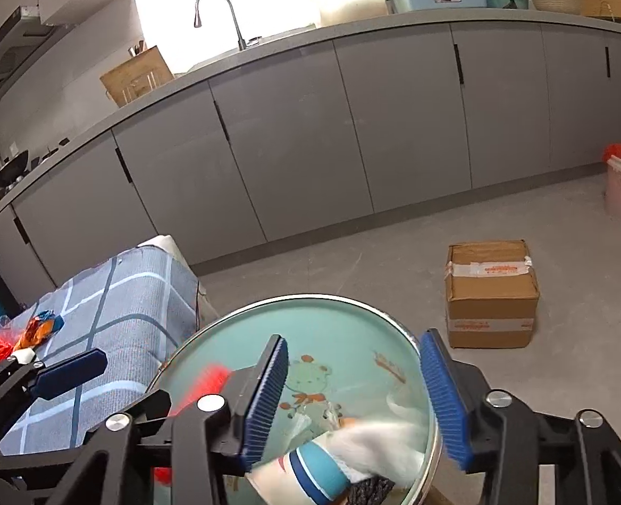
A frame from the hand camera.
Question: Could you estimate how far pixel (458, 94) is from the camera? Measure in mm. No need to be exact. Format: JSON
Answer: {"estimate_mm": 969}

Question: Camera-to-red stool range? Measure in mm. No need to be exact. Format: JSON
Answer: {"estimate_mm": null}

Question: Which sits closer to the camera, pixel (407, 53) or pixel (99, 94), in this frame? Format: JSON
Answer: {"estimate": "pixel (407, 53)"}

